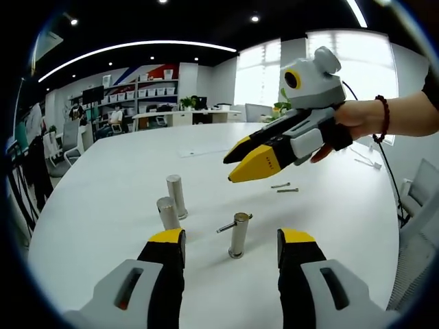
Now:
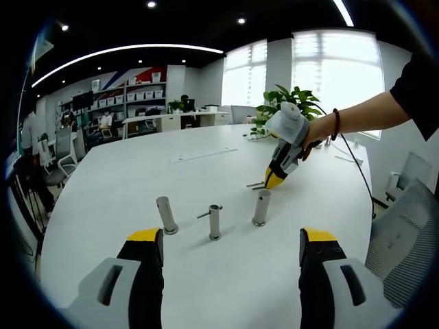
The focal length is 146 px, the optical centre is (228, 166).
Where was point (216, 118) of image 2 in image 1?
[229, 116]
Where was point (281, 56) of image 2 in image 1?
[295, 56]
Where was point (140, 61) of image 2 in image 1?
[152, 57]
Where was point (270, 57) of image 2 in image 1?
[284, 57]
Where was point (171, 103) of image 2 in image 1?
[183, 100]
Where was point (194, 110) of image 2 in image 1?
[206, 108]
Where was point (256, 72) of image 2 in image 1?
[269, 71]
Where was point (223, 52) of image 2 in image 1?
[237, 51]
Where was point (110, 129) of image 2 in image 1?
[120, 124]
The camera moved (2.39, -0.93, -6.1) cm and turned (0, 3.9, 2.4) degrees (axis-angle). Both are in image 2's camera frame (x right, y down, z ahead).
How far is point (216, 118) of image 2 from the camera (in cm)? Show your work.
Same point in image 1: (229, 116)
Lens distortion: small
With the camera's turn undone = (229, 116) rotated by (0, -3.9, -2.4) degrees = (217, 116)
Disparity in y = 116 - 118 = -2 px, too small to triangulate
Depth by eye: about 327.5 cm
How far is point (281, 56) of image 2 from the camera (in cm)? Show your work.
Same point in image 1: (295, 56)
Lens distortion: too large to triangulate
Depth by eye: about 221.9 cm
